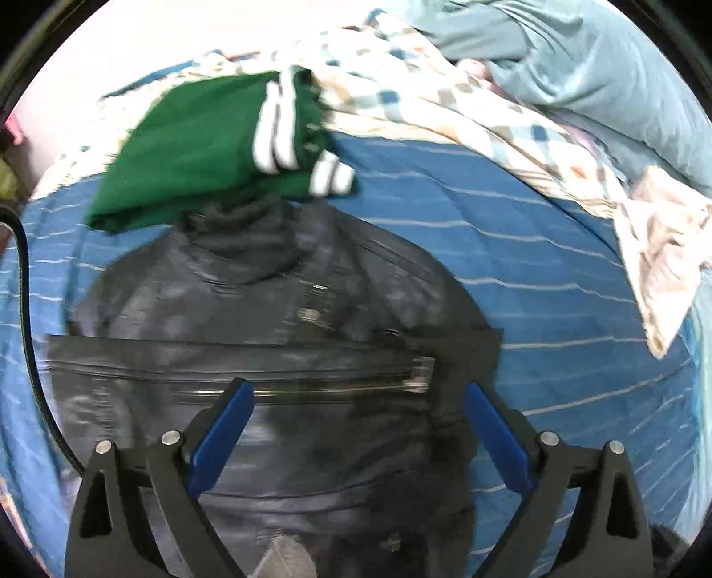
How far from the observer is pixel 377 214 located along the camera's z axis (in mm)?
299

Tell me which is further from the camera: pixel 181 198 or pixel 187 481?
pixel 181 198

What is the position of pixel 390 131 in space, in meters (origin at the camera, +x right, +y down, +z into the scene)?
(0.044, -0.245, 0.346)

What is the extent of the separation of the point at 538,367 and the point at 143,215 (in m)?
0.522

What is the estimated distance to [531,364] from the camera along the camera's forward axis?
0.243 metres

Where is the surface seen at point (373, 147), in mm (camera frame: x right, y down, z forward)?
(17, -208, 333)

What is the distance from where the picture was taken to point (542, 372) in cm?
24.0

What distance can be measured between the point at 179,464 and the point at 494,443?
0.345 ft

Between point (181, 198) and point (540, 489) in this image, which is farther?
point (181, 198)

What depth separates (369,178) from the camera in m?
0.318

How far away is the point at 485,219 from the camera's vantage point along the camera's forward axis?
298 millimetres

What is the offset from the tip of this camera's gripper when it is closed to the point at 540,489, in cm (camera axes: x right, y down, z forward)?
(4.6, 1.4, -8.5)

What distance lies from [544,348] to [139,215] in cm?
53.5

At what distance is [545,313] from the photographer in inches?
10.30

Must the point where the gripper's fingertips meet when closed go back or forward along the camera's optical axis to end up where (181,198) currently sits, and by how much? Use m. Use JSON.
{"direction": "forward", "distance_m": 0.142}

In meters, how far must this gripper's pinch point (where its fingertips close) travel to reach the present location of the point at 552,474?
0.097

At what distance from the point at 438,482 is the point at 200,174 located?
394 mm

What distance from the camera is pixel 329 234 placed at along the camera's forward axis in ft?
0.825

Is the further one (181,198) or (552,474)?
(181,198)

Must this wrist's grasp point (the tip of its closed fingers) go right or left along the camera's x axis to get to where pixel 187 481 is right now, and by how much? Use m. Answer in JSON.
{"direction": "left", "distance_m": 0.049}

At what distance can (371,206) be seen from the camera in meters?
0.302

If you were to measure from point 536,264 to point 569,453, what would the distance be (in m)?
0.285

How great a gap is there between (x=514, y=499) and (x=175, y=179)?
0.522 meters

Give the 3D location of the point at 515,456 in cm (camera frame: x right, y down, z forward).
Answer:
(4.9, 4.9, 6.6)

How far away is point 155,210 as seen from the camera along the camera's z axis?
276mm
